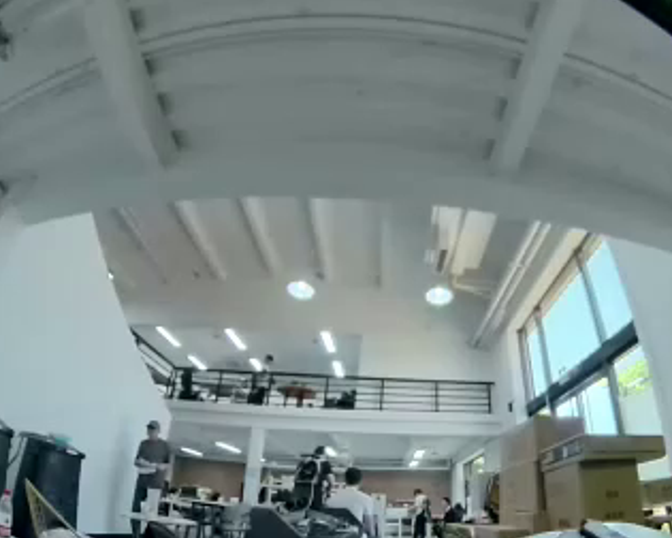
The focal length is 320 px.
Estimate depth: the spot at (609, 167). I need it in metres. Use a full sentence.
Along the camera's viewing axis, the spot at (609, 167) is 1.482 m out.
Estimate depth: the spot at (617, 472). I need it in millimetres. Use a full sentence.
Relative to the camera, the spot at (617, 472) sits at a depth of 1075 mm.
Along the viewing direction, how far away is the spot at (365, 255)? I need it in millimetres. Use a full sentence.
The spot at (365, 255) has a depth from the camera of 7307 mm.
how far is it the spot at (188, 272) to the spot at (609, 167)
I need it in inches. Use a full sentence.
Measured in 3D, the distance from the spot at (188, 272) to the spot at (609, 167) is 331.3 in.
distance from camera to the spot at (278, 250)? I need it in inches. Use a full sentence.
The camera is separated from the spot at (278, 250) by 304.7 in.
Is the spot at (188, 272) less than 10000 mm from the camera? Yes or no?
yes
